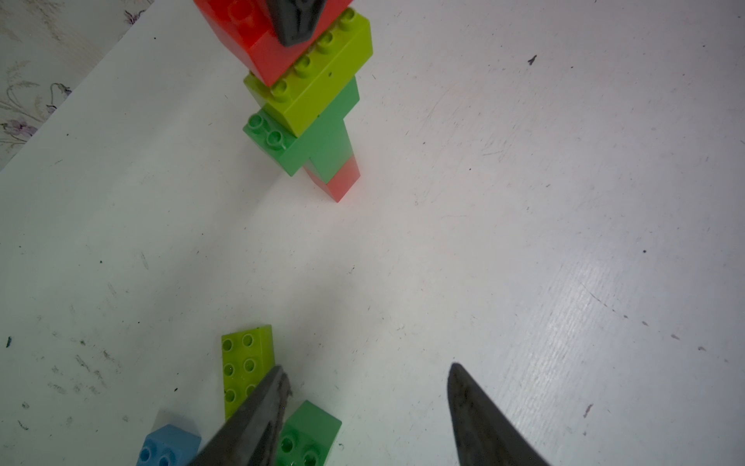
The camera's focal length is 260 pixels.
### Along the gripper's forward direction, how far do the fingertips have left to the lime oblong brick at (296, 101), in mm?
75 millimetres.

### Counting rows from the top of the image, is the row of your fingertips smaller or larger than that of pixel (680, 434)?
Smaller.

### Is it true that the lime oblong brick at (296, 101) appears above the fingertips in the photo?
Yes.

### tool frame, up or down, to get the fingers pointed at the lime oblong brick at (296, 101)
Up.

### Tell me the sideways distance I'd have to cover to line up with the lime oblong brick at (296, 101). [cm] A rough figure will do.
Left by 3 centimetres.

